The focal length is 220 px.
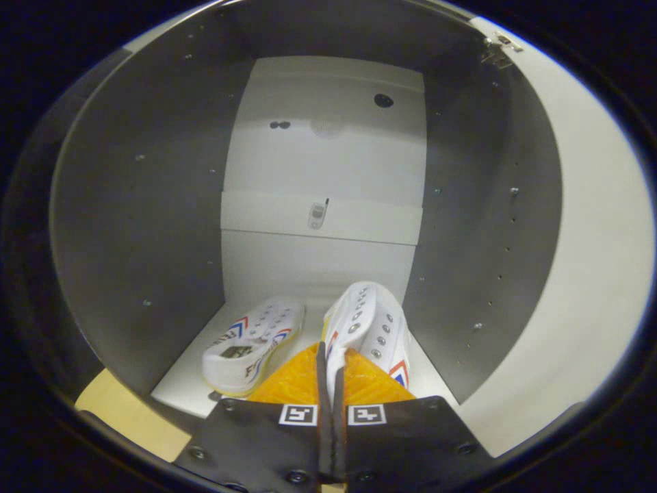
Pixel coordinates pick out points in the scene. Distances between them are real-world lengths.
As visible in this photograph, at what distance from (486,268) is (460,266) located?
5.1 centimetres

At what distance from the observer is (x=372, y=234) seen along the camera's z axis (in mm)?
370

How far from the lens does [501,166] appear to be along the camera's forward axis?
0.15 meters

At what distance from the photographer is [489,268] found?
17.4 centimetres

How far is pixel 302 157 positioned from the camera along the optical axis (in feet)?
1.11

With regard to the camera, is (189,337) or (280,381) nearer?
(280,381)

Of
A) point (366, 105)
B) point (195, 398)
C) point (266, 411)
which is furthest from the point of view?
point (366, 105)

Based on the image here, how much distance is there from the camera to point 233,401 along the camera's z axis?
0.06m

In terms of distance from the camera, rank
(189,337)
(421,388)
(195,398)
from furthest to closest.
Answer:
(189,337), (421,388), (195,398)

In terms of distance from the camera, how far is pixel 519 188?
13.2cm

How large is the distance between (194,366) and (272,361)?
0.10 meters

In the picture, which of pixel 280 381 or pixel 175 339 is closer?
pixel 280 381

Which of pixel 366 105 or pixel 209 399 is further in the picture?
pixel 366 105

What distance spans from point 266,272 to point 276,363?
7.72 inches

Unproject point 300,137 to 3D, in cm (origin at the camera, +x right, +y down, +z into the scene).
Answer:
(-4.8, -20.7, 33.0)

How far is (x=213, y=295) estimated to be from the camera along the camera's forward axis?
1.123ft

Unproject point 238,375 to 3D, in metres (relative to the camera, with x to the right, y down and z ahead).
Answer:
(-0.085, 0.135, 0.162)

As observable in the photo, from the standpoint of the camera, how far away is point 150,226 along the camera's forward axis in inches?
7.00

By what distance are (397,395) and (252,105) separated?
1.529 ft

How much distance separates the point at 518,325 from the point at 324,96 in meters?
0.45

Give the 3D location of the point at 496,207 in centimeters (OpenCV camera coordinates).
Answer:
(16.0, -4.5, 16.8)

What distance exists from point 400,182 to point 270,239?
24.6 cm

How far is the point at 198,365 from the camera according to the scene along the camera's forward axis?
0.657ft
